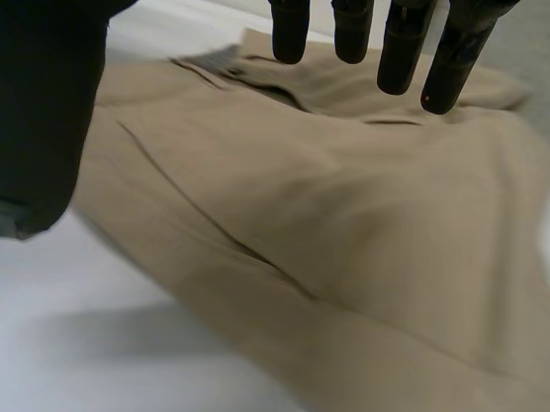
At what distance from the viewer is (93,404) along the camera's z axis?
0.568ft

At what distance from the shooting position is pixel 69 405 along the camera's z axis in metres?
0.171

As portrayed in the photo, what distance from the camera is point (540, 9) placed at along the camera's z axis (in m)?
0.670

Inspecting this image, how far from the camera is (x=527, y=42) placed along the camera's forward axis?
68.9 centimetres

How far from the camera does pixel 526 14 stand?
0.689m

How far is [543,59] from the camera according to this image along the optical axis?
66.7 cm

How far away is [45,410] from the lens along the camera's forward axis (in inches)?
6.58

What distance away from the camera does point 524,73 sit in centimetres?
69.3
